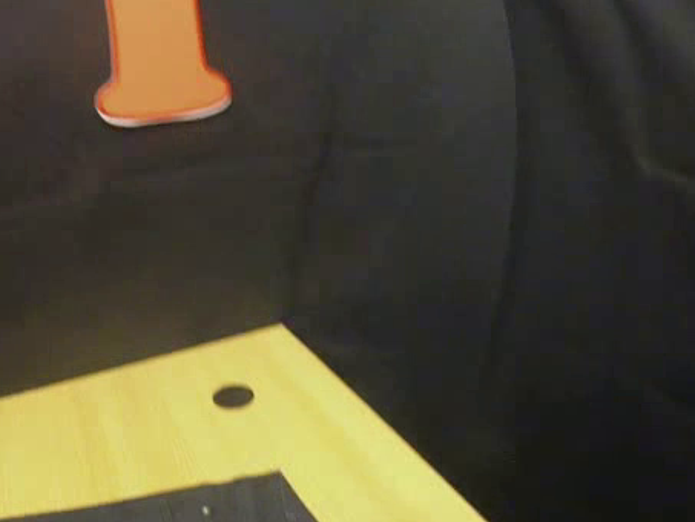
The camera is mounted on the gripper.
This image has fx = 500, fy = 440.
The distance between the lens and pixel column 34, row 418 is 52.8 centimeters.
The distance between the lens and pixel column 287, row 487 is 45.9 centimeters.
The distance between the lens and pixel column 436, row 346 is 89.5 centimeters.
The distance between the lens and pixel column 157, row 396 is 61.5 centimeters.
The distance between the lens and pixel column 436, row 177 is 79.8 centimeters.
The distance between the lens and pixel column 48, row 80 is 43.0 centimeters.
